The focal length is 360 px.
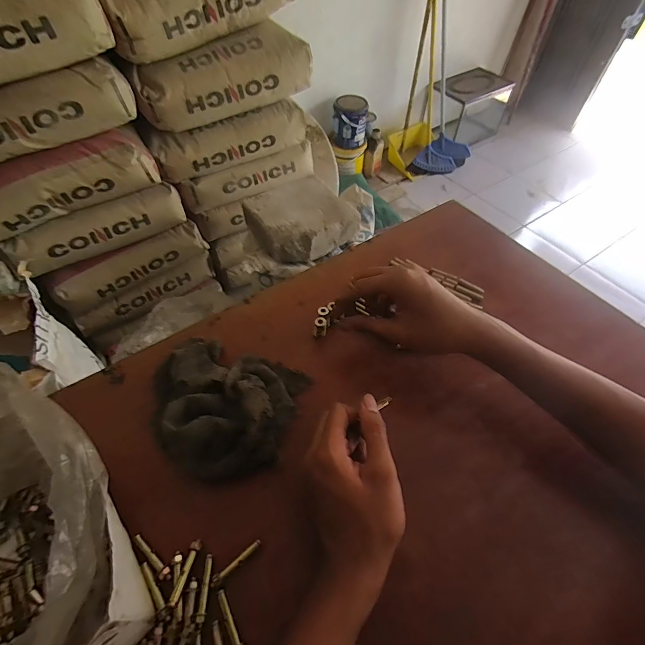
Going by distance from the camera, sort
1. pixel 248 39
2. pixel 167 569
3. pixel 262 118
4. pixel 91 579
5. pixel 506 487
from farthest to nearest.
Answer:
pixel 262 118 > pixel 248 39 > pixel 506 487 > pixel 167 569 > pixel 91 579

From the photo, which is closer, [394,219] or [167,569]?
[167,569]

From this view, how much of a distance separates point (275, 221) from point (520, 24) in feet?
7.04

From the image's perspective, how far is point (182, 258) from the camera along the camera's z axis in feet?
3.49

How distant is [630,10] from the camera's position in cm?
174.5

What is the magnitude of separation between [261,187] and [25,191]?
540mm

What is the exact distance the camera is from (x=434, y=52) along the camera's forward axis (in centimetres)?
164.2

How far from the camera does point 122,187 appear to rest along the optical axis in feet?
2.67

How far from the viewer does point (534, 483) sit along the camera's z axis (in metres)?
0.35

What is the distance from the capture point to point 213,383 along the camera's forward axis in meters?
0.36

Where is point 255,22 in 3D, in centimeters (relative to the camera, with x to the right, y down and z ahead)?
(-15.1, -67.4, 81.8)

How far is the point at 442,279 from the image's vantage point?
1.647ft

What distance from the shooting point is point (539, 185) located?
6.018 ft

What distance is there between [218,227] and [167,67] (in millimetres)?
407

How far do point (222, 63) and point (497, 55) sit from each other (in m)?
1.94

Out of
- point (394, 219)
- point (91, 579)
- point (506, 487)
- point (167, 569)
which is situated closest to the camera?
point (91, 579)

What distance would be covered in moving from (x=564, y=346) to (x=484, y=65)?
2259mm

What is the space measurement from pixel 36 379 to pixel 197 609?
0.40 m

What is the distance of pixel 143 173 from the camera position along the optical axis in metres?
0.82

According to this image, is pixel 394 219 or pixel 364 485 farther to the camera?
pixel 394 219

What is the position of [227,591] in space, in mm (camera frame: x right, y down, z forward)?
(-77, 217, 293)

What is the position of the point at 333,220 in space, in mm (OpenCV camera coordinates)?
(23, -222, 791)

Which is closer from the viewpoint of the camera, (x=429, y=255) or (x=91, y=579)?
(x=91, y=579)
